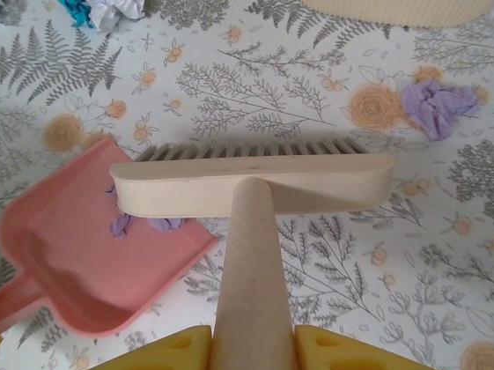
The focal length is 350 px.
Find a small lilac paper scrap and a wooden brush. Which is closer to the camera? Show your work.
Small lilac paper scrap: pixel (432, 106), depth ≈ 27.3 cm
Wooden brush: pixel (264, 181), depth ≈ 17.1 cm
Depths: 17.1 < 27.3
Answer: wooden brush
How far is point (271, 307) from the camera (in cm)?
9.0
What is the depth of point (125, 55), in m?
0.344
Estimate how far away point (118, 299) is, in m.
0.280
